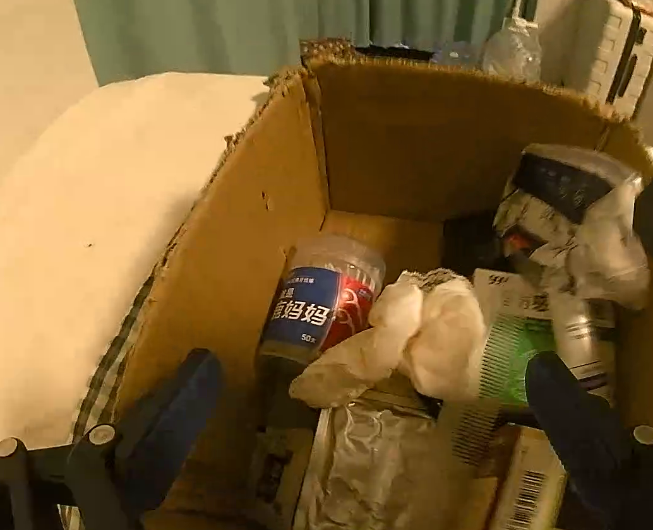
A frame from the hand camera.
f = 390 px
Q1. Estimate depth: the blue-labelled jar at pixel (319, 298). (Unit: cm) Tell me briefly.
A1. Roughly 21.8 centimeters from the viewpoint.

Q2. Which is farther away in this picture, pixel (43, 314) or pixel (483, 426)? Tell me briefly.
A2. Pixel (43, 314) sits farther back.

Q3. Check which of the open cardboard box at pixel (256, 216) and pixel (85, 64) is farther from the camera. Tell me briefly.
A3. Pixel (85, 64) is the farther one.

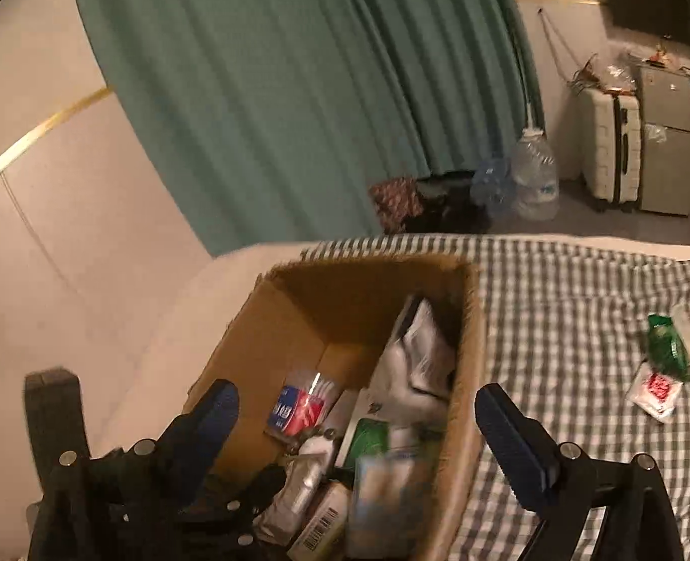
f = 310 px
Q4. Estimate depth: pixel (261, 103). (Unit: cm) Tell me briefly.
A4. Roughly 89.2 centimeters from the viewpoint.

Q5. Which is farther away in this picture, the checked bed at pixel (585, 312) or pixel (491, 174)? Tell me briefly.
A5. Pixel (491, 174) sits farther back.

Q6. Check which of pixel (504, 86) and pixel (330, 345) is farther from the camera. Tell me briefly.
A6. Pixel (504, 86) is the farther one.

